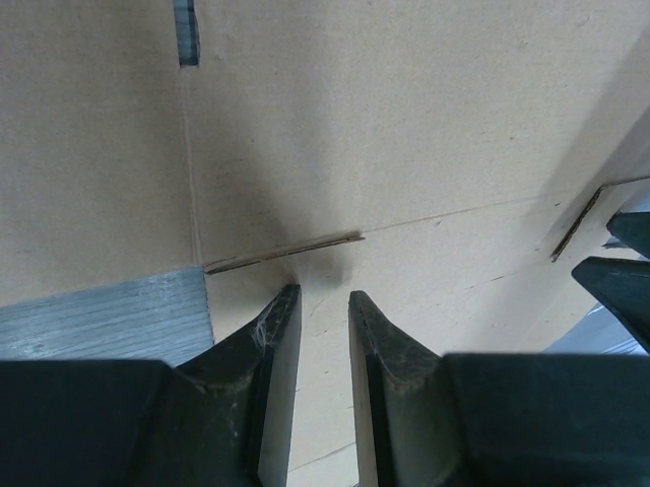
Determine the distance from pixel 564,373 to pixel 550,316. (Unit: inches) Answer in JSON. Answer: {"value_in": 13.1}
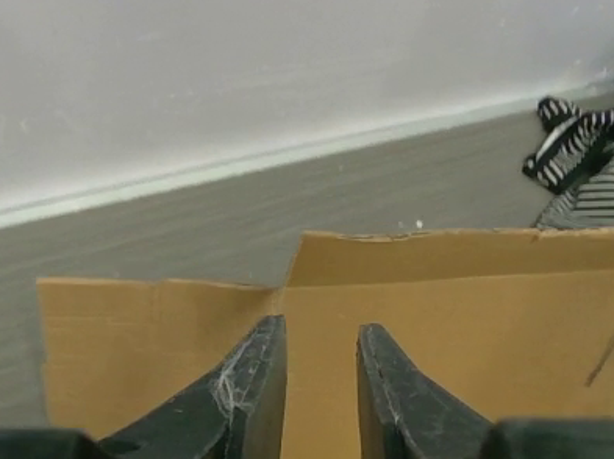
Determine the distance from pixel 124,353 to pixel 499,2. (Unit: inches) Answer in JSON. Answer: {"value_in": 19.8}
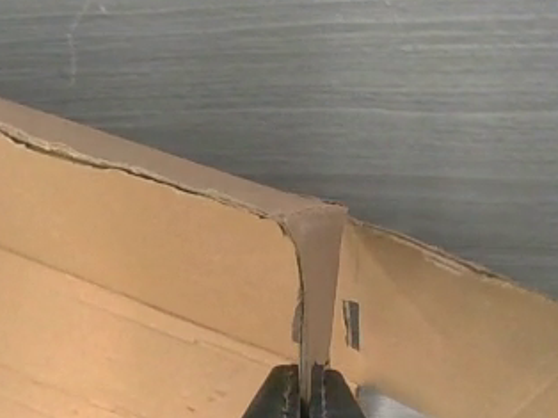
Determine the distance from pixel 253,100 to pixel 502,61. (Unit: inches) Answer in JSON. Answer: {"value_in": 4.9}
